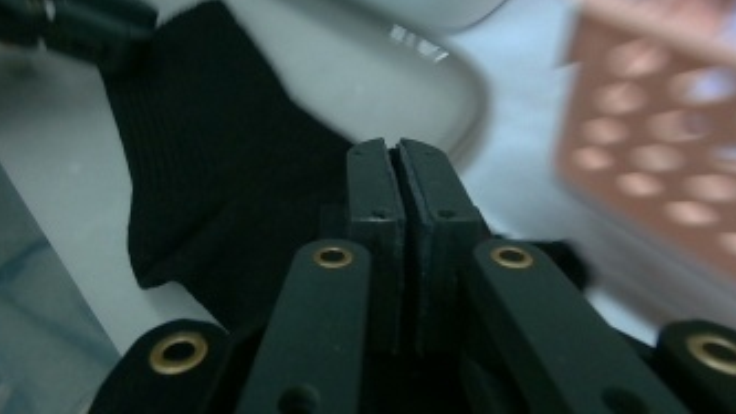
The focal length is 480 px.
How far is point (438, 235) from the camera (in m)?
0.077
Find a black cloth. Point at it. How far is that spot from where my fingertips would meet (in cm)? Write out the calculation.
Where the fingertips would meet: at (387, 185), depth ≈ 11.2 cm
Black cloth: at (235, 160), depth ≈ 18.7 cm
Forward = object depth − fingertip depth = 18.7 − 11.2 = 7.5 cm
Right of the fingertips ≈ -5.3 cm
Down from the fingertips ≈ -0.4 cm
Total distance = √(forward² + right² + down²) = √(7.5² + (-5.3)² + (-0.4)²) = 9.2 cm
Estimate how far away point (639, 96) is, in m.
0.120
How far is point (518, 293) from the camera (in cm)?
6.2
